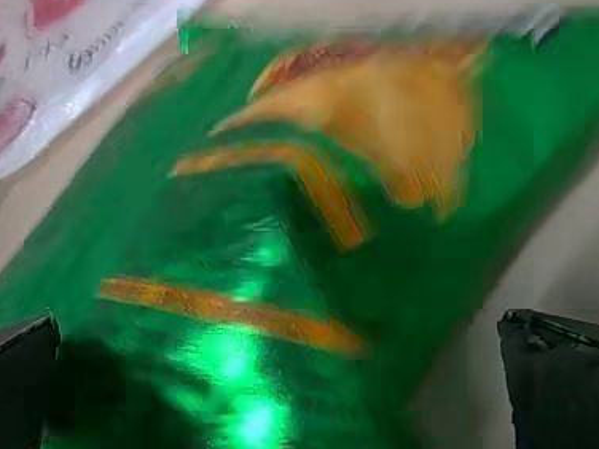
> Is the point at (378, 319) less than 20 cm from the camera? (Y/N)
Y.
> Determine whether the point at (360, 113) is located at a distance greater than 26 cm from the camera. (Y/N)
N.
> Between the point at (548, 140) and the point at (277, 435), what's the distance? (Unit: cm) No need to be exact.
Roughly 8 cm.
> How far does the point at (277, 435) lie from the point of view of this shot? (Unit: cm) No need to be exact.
Roughly 8 cm.
